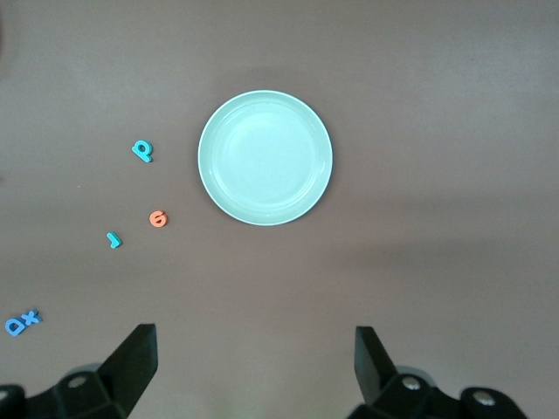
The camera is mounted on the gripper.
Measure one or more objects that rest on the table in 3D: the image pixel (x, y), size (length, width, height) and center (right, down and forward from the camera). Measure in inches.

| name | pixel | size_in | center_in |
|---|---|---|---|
| light turquoise plate | [265, 157] | [7.6, 7.5, 0.8] | [-0.8, -2.9, 20.2] |

